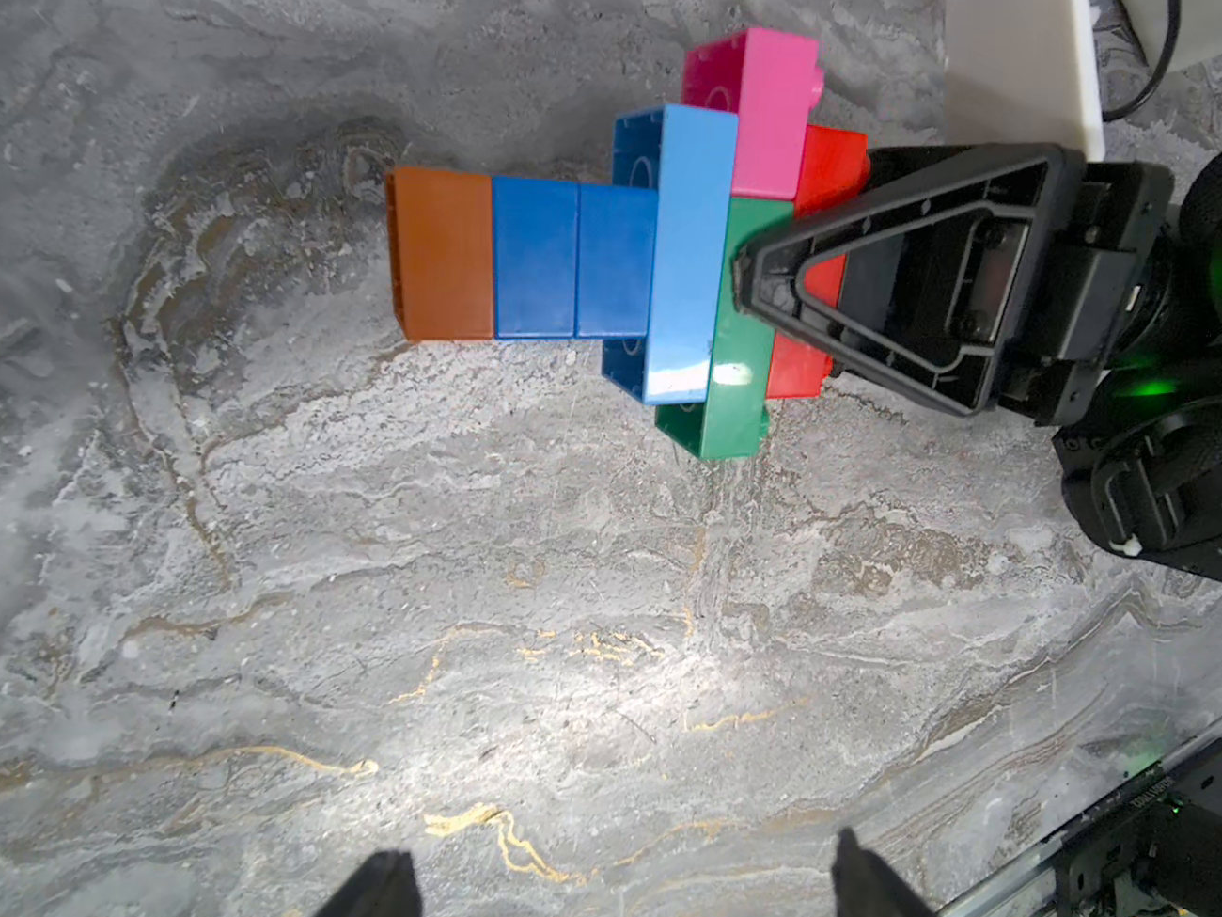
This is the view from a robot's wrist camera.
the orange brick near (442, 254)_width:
2.2 cm
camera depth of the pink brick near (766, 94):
15.1 cm
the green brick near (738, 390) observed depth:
18.1 cm
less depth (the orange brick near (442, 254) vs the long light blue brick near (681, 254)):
The orange brick
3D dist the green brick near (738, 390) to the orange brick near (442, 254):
8.6 cm
